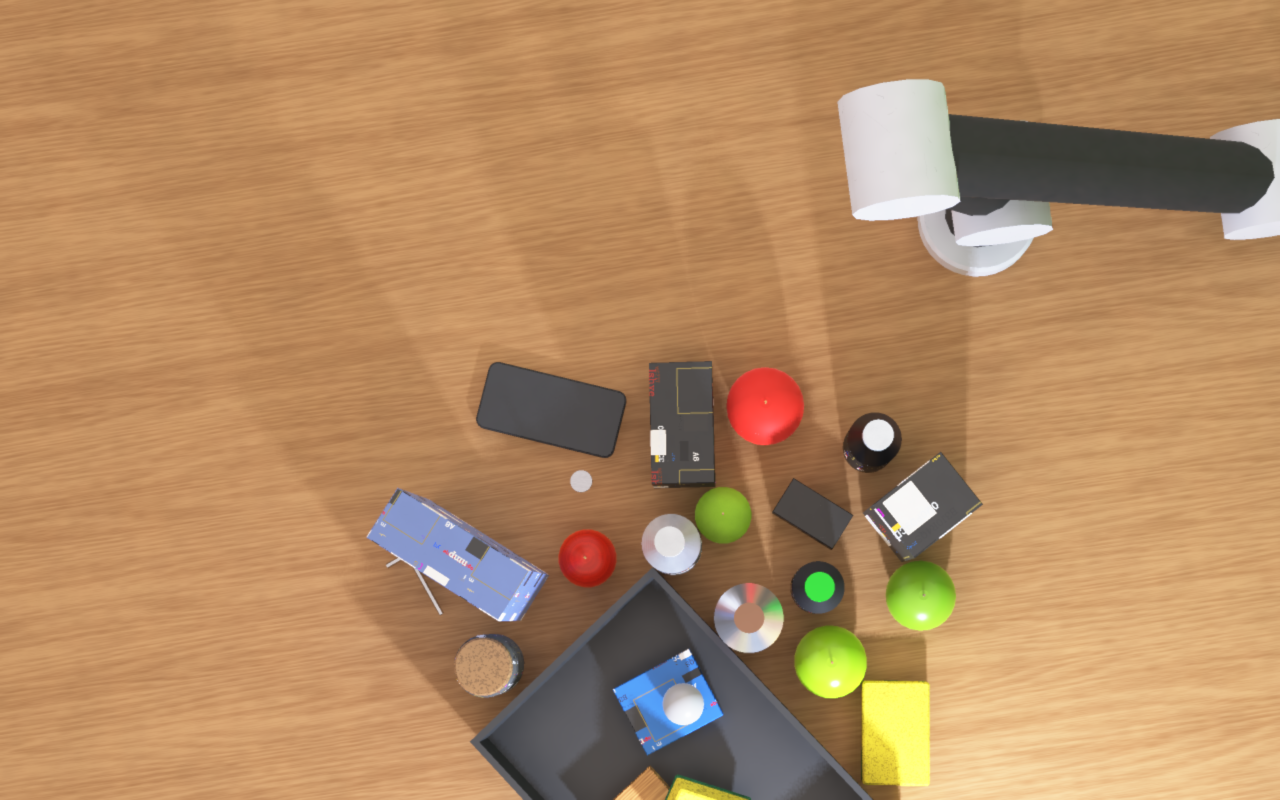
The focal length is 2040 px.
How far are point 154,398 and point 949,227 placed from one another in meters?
0.881

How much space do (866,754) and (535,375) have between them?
53.4 cm

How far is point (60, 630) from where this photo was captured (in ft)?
7.252

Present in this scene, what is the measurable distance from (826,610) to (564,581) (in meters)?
0.289

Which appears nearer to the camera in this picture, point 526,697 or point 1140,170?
point 1140,170

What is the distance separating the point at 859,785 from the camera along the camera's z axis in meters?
2.103

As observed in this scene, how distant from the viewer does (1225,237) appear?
6.952ft

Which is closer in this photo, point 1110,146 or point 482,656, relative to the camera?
point 1110,146

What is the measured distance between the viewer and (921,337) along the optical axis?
2.200 meters

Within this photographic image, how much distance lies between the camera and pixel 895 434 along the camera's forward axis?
206.2 cm

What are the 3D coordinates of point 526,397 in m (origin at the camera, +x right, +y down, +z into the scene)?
(-0.123, -0.003, 2.205)

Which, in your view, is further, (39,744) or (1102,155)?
(39,744)

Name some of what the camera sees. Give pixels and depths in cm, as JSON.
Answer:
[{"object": "box", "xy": [650, 696], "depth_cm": 214.0}]

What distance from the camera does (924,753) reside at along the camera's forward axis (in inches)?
83.84

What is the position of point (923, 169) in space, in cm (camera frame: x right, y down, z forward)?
(24.7, -20.1, 177.6)

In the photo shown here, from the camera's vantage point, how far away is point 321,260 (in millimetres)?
2240

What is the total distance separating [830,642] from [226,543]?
66.0cm

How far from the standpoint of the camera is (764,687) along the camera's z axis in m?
2.095
